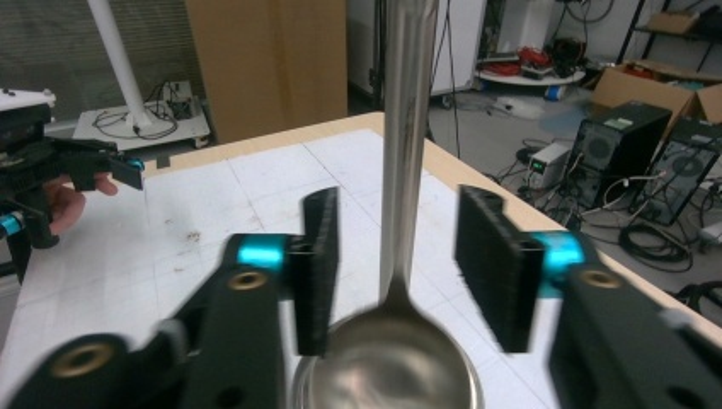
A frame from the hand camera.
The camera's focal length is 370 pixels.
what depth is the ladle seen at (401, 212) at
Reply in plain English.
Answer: From the lens, the ladle seen at (401, 212) is about 18.7 centimeters away.
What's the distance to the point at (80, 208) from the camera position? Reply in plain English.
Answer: The point at (80, 208) sits 37.9 centimeters from the camera.
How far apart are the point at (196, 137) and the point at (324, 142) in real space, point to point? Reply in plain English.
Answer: The point at (196, 137) and the point at (324, 142) sit about 151.7 centimeters from each other.
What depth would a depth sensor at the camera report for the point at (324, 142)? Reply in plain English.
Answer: From the viewpoint of this photo, the point at (324, 142) is 63.8 centimeters away.
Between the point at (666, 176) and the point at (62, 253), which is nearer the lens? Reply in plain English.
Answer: Of the point at (62, 253) and the point at (666, 176), the shallower in depth is the point at (62, 253).
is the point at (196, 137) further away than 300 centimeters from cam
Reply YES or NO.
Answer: NO
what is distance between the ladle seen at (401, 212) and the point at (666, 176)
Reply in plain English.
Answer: Measured in 3D, the distance from the ladle seen at (401, 212) to the point at (666, 176) is 160.3 centimeters.
